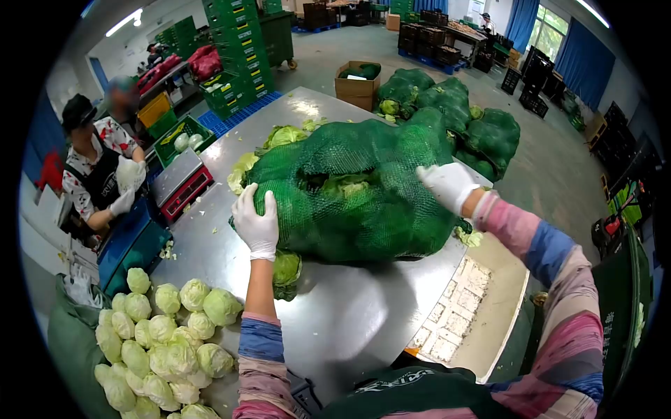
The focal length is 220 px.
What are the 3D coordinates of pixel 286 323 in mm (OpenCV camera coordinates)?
(-175, 335, 576)

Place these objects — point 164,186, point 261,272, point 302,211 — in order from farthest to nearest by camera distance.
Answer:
point 164,186, point 302,211, point 261,272

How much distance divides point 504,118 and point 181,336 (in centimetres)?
225.6

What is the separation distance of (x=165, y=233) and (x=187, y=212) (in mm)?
152

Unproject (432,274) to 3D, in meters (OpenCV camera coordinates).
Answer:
(0.289, 0.201, 0.644)

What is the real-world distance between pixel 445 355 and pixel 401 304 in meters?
0.563

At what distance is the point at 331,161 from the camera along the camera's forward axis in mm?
460

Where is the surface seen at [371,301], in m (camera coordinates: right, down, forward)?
(0.080, 0.266, 0.603)

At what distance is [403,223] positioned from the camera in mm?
543

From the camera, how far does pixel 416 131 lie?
54.4cm

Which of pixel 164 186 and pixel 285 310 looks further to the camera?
pixel 164 186

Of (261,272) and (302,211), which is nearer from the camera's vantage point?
(261,272)

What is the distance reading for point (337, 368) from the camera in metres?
0.515

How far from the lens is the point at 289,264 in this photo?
571 millimetres

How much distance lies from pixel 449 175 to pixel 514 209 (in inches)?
4.94

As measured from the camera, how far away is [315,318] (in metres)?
0.586

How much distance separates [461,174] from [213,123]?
2808 mm

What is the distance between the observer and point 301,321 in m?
0.579

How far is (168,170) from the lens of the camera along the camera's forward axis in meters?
0.778

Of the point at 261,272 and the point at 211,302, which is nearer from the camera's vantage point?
the point at 261,272

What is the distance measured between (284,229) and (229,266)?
41.2 cm

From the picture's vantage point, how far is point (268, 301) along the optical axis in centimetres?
33.9

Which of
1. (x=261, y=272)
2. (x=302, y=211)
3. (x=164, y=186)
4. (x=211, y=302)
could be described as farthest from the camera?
(x=164, y=186)
